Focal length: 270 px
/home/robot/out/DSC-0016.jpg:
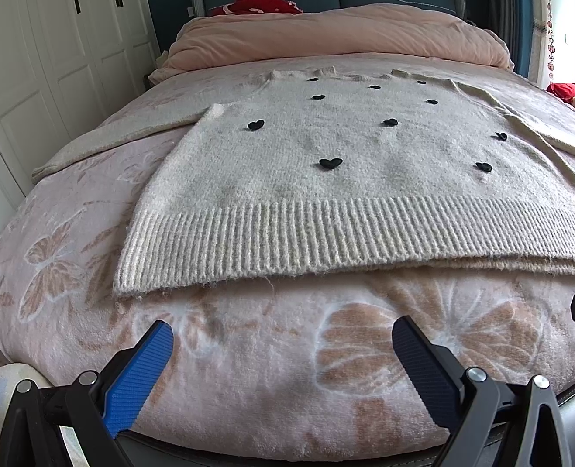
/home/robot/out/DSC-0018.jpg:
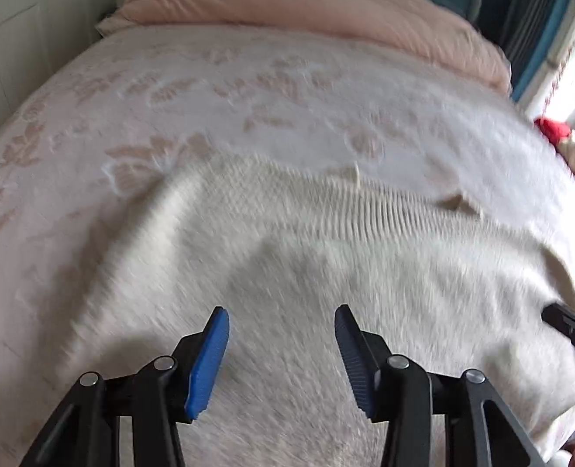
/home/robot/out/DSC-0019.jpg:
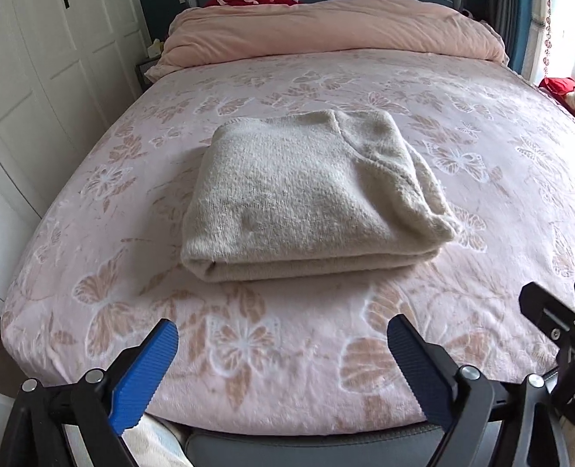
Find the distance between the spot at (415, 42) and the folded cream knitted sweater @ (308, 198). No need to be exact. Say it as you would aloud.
one hundred eleven centimetres

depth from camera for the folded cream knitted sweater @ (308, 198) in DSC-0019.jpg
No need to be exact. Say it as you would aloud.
twenty-two centimetres

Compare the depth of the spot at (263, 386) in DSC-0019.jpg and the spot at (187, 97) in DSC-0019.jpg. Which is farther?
the spot at (187, 97) in DSC-0019.jpg

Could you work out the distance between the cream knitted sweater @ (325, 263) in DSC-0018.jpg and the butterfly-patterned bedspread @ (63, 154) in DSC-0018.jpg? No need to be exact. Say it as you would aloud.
thirty centimetres

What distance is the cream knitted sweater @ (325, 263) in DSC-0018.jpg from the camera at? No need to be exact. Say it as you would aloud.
nineteen centimetres

